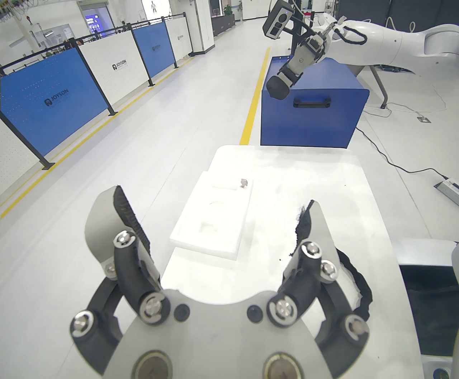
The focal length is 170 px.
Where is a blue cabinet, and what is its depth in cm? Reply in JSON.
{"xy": [312, 118], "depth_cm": 72.2}
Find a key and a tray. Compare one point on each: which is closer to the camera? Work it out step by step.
Key: pixel (243, 182), depth ~ 61.6 cm
Tray: pixel (216, 237), depth ~ 48.9 cm
Comparison: 48.9 < 61.6
Answer: tray
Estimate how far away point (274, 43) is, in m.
4.79
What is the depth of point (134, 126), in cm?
256.5
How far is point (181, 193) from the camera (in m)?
1.53
